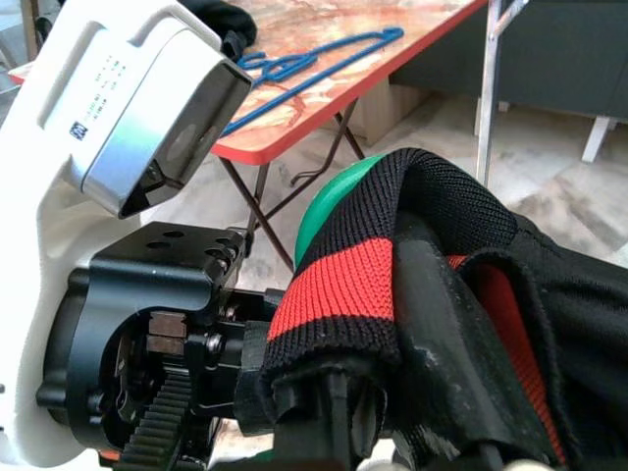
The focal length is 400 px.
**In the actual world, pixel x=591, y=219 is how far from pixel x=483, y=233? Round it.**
1.33 m

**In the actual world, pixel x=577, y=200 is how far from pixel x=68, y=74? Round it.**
1.44 m

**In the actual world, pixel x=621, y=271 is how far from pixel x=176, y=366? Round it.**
0.11 m

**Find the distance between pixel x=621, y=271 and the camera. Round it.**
0.09 m

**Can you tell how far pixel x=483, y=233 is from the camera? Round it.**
0.09 m

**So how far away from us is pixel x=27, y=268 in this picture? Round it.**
0.09 m

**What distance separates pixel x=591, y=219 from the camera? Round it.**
1.17 m

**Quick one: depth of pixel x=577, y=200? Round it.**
1.23 m

